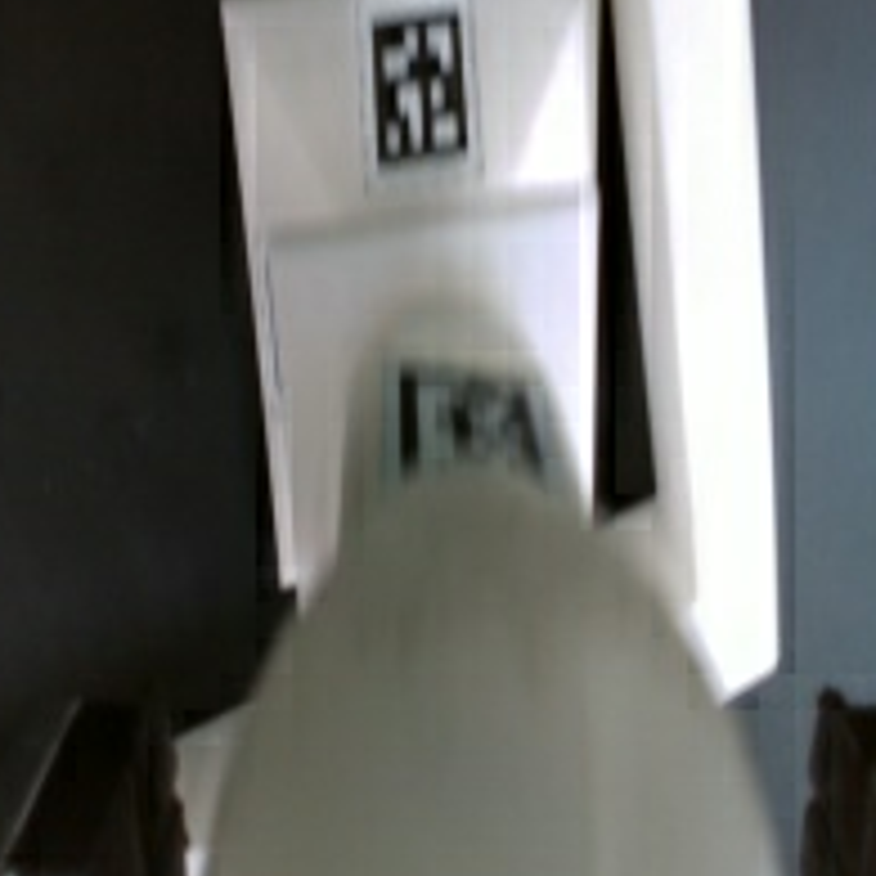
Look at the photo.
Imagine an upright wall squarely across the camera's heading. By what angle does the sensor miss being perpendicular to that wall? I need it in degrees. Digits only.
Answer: 29
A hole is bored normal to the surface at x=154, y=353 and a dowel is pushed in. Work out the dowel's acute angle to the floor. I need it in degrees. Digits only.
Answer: 90
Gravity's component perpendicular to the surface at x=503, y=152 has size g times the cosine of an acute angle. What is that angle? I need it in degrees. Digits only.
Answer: 22
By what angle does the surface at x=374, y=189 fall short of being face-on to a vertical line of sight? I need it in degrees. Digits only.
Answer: 33
